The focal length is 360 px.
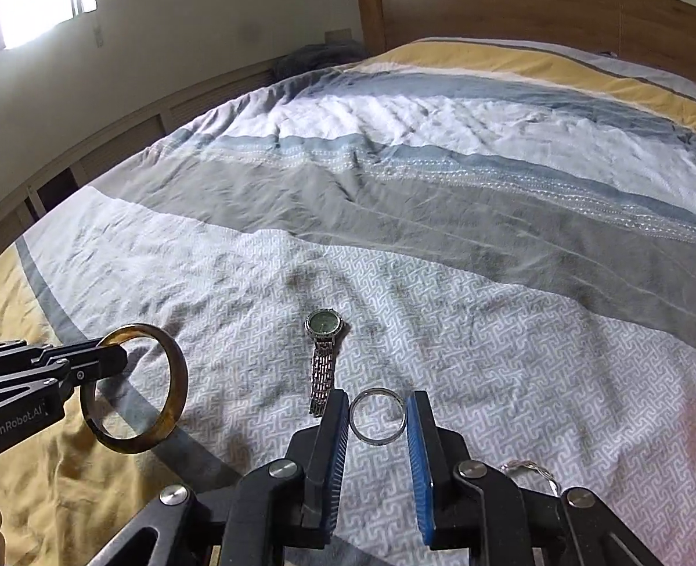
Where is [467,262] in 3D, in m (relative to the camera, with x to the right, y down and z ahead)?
(0.084, -0.015, 0.242)

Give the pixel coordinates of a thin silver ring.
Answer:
(378,416)

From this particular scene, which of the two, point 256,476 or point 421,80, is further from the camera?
point 421,80

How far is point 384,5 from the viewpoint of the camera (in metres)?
1.341

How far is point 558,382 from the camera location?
0.536 feet

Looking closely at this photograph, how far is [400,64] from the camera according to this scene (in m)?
1.078

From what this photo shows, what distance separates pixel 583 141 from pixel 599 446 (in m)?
0.509

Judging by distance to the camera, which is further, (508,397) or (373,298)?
(373,298)

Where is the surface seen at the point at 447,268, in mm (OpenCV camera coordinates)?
(69, -11, 241)

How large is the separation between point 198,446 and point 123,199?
1.606ft

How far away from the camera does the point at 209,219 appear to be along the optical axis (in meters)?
0.378

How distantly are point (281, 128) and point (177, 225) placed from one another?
1.138 ft

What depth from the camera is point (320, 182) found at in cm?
39.7

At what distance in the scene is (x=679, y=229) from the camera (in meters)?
0.249

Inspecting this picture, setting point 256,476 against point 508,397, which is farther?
point 508,397

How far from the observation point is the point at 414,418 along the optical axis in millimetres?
99

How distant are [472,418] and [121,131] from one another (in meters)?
1.526

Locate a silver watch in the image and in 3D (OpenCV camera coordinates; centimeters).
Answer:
[324,358], at (-1.4, 4.4, 20.6)

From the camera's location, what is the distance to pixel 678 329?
0.165m
